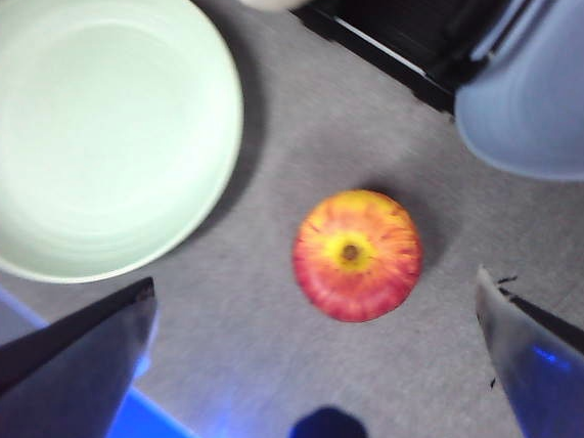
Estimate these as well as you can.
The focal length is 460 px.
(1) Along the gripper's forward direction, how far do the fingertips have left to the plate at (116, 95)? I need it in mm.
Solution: 202 mm
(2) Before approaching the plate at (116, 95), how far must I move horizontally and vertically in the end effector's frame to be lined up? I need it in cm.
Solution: left: 13.8 cm / up: 2.6 cm
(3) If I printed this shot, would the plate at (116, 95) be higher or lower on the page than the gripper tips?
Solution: higher
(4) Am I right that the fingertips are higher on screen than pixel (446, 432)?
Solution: yes
